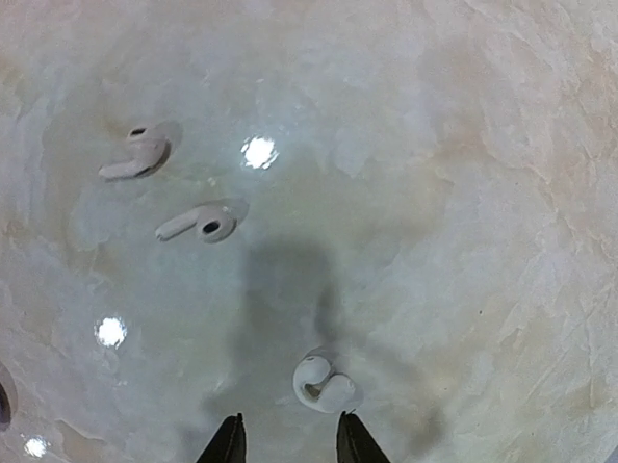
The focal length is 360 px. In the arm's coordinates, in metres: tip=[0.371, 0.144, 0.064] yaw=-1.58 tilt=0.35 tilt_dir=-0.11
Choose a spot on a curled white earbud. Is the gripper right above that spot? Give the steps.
Curled white earbud: pixel (322, 384)
Where the gripper would land: (284, 359)
Offset right in the picture ~ 0.016 m
Offset up in the picture ~ -0.013 m
Picture right, in the arm's axes = (cos(yaw), sin(yaw)) = (cos(-1.58), sin(-1.58)) = (-0.009, -1.000)
Picture up, in the arm's axes = (-sin(yaw), cos(yaw)) = (1.000, -0.009)
Move = offset right * picture right + offset up * picture up = 0.016 * (-0.009, -1.000) + (-0.013) * (1.000, -0.009) = (-0.013, -0.016) m
Goal = tip + move = (0.371, 0.144) + (-0.013, -0.016) = (0.358, 0.128) m
Length of the move = sqrt((-0.013)**2 + (-0.016)**2) = 0.021 m
Lined up (within 0.02 m)? 0.021 >= 0.02, so no
